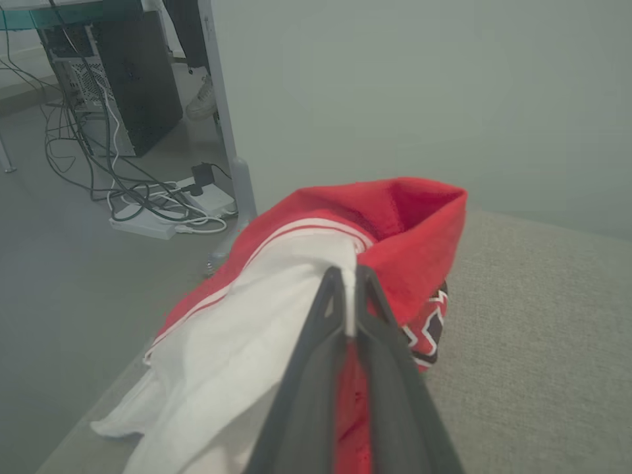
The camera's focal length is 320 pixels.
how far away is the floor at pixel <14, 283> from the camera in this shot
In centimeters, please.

86.1

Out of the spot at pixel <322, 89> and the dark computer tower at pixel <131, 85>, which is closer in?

spot at pixel <322, 89>

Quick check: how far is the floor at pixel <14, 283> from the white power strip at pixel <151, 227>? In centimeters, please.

34.1

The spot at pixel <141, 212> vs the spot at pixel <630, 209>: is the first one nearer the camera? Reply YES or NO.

NO

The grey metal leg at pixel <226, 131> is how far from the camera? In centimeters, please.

73.7

